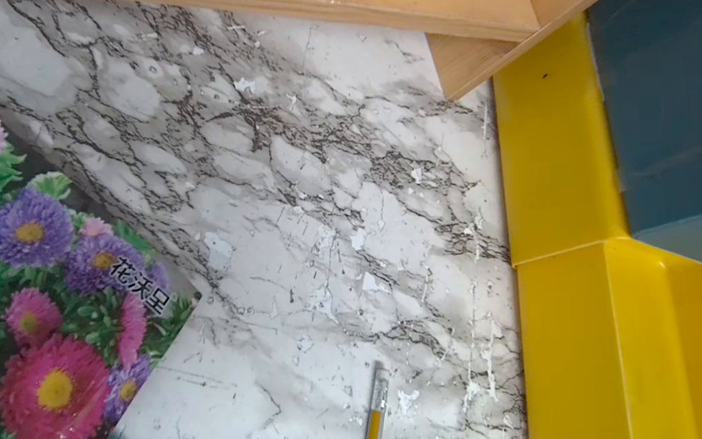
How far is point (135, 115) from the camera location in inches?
8.09

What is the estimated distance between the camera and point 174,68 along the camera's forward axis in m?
0.22

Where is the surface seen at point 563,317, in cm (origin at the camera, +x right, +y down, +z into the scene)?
(12.0, 5.3, 28.8)

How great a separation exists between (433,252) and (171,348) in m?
0.16

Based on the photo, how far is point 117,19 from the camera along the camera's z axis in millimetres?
213

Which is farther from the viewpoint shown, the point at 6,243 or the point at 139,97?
the point at 139,97

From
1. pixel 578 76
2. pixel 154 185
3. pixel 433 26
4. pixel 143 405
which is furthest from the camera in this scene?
pixel 578 76

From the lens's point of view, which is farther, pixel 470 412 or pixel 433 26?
pixel 470 412

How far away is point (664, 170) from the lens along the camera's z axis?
9.97 inches

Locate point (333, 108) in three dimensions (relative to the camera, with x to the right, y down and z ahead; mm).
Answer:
(-12, -62, 275)

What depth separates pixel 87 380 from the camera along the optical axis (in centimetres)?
15.4

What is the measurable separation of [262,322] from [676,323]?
13.30 inches

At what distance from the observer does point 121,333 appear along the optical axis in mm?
165

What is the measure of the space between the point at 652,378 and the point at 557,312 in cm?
13.1

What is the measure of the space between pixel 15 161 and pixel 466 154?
0.879 feet

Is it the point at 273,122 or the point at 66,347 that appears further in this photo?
the point at 273,122

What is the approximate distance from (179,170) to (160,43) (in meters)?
0.07

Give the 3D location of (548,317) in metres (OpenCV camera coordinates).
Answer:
(0.115, 0.054, 0.294)

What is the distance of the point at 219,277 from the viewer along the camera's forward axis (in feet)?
0.68

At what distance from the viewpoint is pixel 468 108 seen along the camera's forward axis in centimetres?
34.6

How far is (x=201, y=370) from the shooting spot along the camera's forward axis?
19.3 cm

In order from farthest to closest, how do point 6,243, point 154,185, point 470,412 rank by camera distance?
point 470,412, point 154,185, point 6,243

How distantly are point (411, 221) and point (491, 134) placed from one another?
111 mm
